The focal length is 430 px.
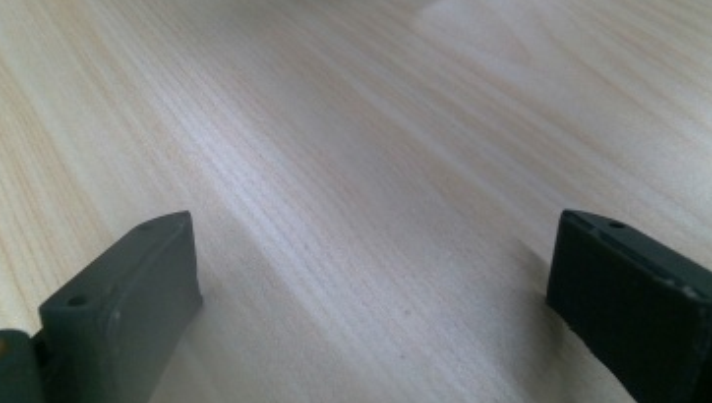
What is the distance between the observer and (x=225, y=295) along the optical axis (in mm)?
99

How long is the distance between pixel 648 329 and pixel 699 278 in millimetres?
10

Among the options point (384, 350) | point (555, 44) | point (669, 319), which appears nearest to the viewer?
point (669, 319)

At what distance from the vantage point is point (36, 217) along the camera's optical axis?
10.7 centimetres

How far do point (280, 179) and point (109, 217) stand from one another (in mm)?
45

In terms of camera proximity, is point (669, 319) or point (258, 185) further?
point (258, 185)

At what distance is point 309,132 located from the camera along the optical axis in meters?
0.12

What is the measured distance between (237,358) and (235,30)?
0.11 meters

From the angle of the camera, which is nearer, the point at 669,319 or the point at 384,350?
the point at 669,319

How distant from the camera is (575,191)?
11.6 cm

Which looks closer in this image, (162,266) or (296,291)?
(162,266)

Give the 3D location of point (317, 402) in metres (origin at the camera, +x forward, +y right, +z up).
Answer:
(0.088, -0.008, -0.042)

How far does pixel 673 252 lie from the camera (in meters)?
0.07

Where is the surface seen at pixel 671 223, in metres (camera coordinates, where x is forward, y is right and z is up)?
(0.112, 0.080, -0.006)

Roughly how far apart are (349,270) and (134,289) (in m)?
0.05

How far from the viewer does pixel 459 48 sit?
0.466ft

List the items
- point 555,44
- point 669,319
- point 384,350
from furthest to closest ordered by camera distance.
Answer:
point 555,44
point 384,350
point 669,319

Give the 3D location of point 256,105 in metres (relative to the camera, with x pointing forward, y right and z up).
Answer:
(0.128, -0.030, 0.029)

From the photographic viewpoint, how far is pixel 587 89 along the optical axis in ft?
0.44

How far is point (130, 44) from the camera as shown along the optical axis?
14.0 cm

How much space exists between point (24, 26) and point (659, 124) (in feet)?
0.68

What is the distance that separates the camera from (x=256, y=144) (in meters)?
0.12

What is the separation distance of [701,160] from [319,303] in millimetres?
112
